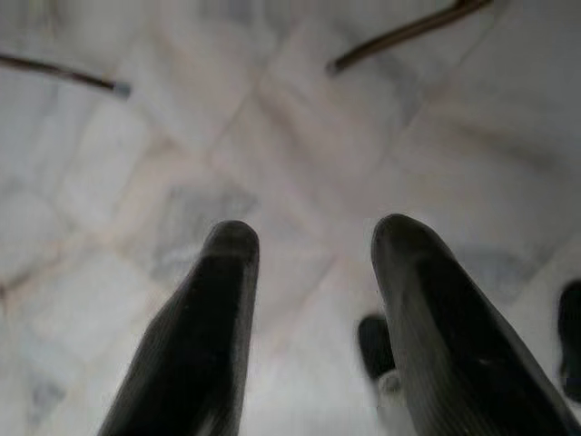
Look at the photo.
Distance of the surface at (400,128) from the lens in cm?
I'd estimate 64.5 centimetres.
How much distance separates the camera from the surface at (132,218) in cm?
Close to 72.4 centimetres.
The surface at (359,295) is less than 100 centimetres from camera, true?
Yep.
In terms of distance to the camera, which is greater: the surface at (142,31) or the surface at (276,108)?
The surface at (142,31) is further away.
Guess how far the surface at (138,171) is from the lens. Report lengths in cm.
Maybe 73.6 centimetres.
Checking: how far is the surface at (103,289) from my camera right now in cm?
Close to 72.7 centimetres.
